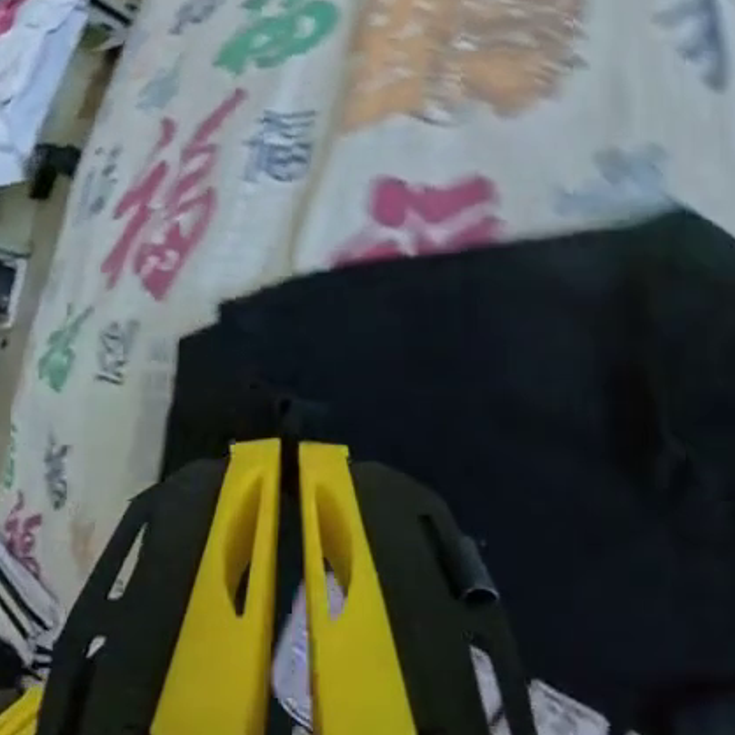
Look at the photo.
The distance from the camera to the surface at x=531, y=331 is 26.7 centimeters.
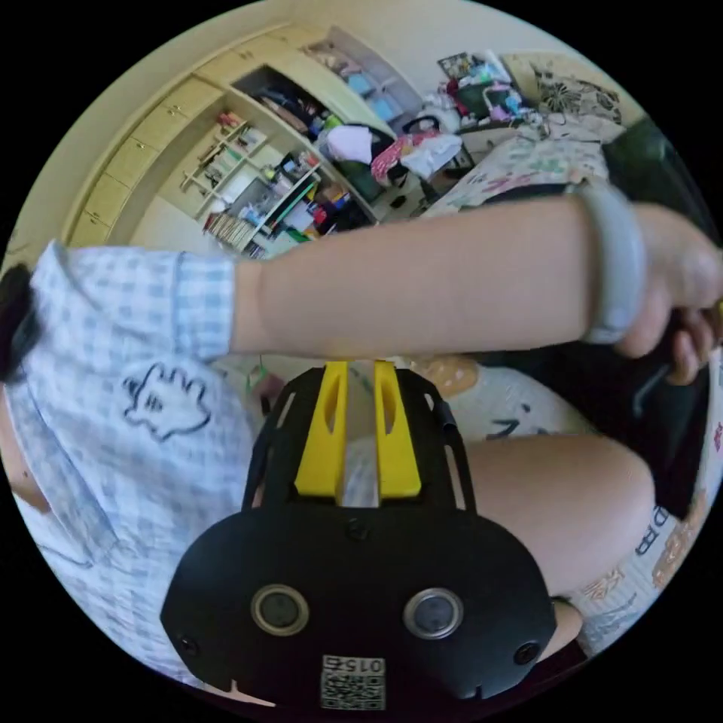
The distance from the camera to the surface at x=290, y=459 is 6.7 centimeters.
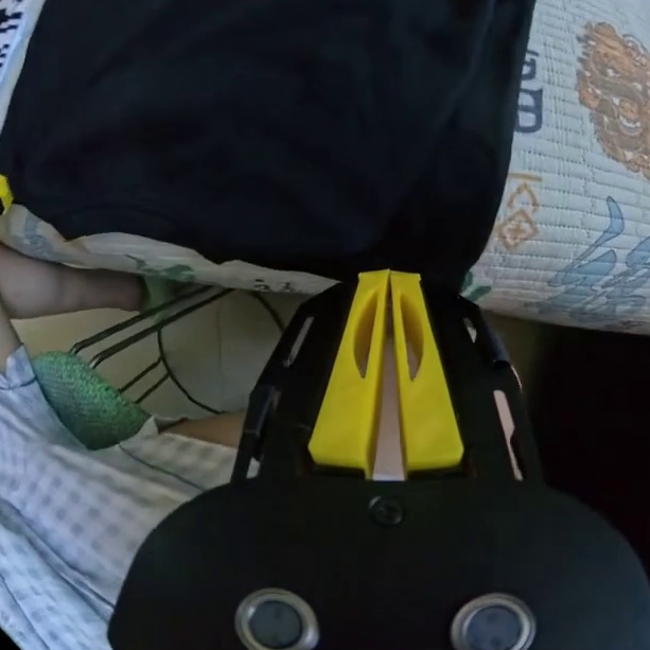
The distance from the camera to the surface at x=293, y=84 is 18.5 centimeters.
